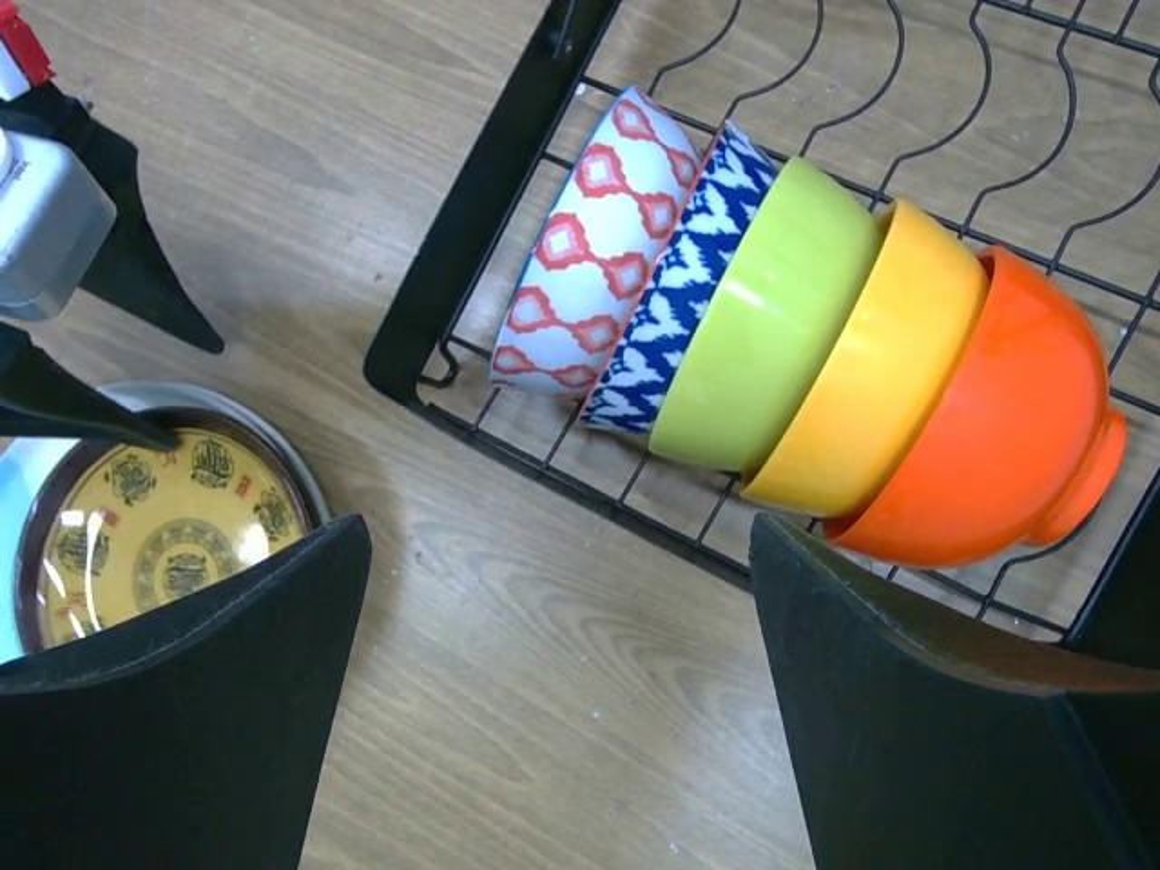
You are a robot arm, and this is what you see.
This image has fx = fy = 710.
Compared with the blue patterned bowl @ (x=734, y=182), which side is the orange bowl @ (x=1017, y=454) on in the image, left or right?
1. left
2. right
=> 2. right
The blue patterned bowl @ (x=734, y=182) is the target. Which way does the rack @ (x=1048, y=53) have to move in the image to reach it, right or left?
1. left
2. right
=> 1. left
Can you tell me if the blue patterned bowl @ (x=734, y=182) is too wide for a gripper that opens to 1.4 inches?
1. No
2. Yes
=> 1. No
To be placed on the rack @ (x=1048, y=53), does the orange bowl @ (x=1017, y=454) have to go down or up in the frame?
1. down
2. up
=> 2. up
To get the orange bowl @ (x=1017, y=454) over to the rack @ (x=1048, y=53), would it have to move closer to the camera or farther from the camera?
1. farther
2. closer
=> 1. farther
